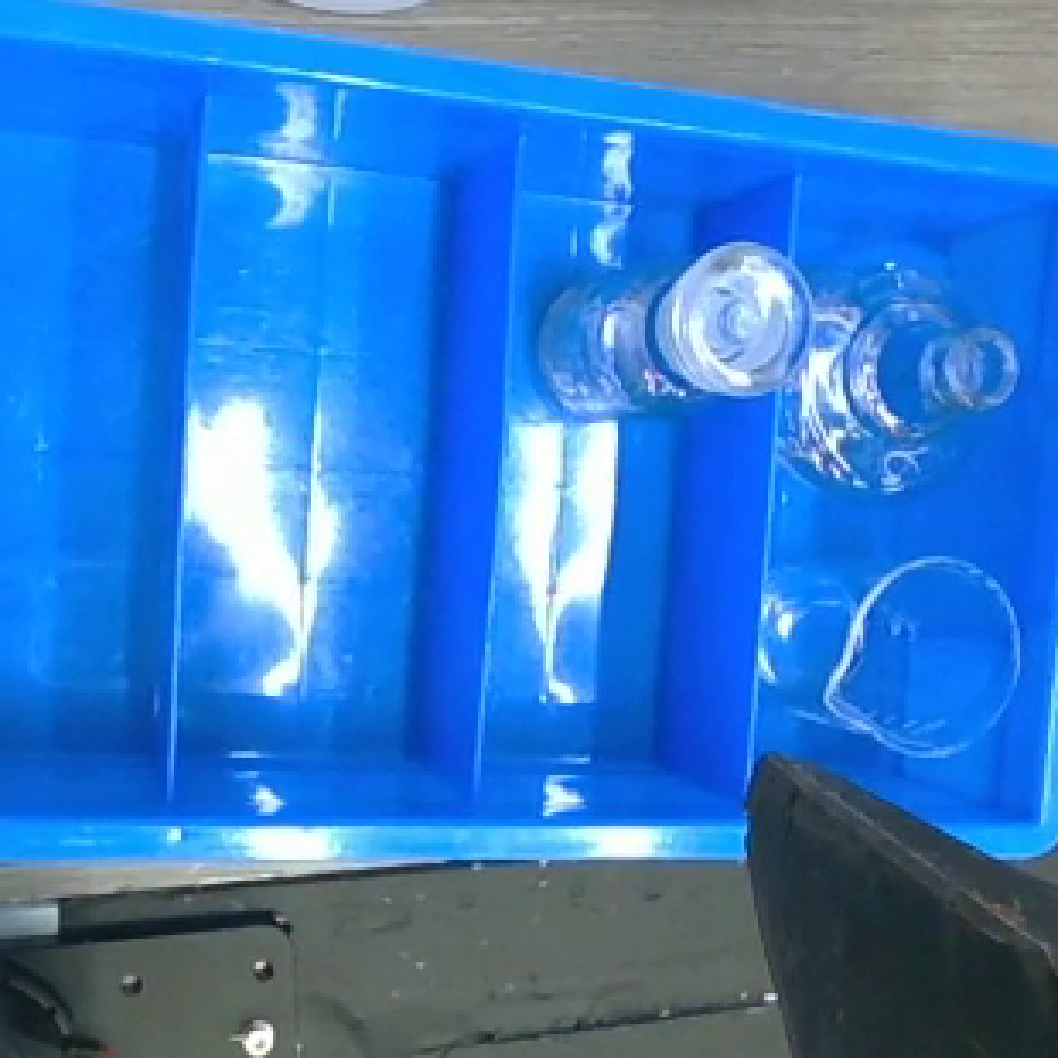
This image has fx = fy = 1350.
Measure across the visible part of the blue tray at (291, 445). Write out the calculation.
Real span ≈ 19.5 cm
Edge pixels: (394, 857), (472, 62)
Span in pixels = sqrt((472 - 394)^2 + (857 - 62)^2) = 799 px
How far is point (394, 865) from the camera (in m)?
0.43
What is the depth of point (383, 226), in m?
0.40
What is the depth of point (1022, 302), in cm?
39.0
